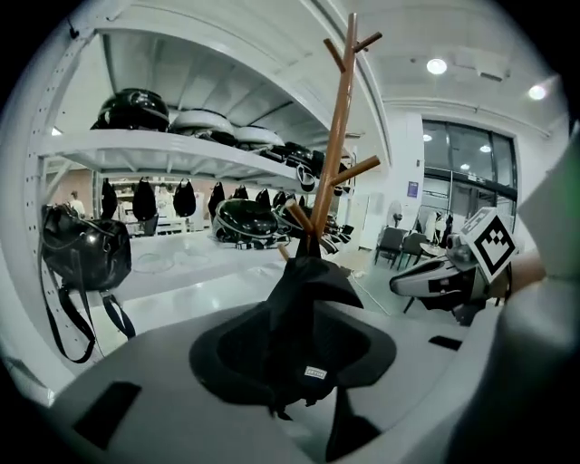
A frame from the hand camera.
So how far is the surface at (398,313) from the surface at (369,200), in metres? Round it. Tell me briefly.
Somewhere around 3.5 metres.
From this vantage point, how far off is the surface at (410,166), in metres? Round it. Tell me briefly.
The surface at (410,166) sits about 2.9 metres away.
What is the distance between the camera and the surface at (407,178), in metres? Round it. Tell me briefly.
Close to 3.1 metres.
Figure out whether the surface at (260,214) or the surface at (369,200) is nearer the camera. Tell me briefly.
the surface at (260,214)
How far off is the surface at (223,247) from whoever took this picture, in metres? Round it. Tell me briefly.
Estimated at 0.6 metres.
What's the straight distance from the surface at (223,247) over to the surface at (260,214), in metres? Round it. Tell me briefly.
They're about 0.3 metres apart.
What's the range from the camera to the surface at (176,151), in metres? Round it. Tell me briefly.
About 0.3 metres from the camera.
